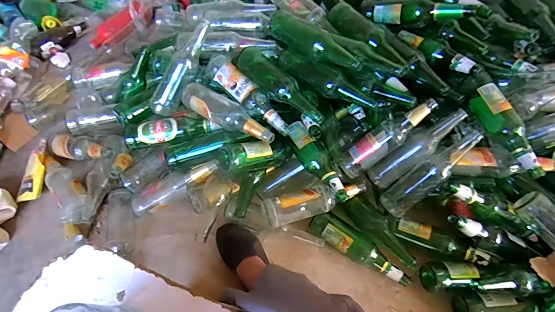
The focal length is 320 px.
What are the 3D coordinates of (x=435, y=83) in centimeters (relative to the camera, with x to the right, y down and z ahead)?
(36.3, -16.8, 73.4)

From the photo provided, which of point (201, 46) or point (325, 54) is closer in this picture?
point (325, 54)

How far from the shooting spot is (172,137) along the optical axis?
0.776 meters

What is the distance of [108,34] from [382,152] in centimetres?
99.3

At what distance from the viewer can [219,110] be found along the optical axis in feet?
2.619

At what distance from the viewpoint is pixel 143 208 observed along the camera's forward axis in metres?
0.804

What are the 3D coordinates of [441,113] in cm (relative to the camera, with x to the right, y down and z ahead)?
(42.6, -11.0, 83.1)

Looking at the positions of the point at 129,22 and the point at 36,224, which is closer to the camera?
the point at 36,224

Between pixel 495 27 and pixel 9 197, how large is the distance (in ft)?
4.258

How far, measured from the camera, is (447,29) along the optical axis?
80.1 cm

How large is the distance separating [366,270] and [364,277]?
0.63 inches

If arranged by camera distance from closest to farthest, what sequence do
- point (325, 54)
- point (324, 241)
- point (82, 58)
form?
point (325, 54), point (324, 241), point (82, 58)

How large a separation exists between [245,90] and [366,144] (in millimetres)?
315

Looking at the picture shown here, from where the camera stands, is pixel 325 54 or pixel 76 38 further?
pixel 76 38

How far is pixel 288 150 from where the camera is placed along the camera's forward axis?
0.800 m

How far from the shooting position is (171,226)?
2.782 ft

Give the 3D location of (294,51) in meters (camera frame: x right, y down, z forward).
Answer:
(0.040, -0.253, 0.771)

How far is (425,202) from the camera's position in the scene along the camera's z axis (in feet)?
2.726

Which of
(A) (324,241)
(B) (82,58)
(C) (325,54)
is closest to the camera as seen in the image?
(C) (325,54)

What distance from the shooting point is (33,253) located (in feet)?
2.554

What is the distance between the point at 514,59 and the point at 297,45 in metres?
0.542

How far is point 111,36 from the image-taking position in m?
1.100

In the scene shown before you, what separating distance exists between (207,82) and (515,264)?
32.98 inches
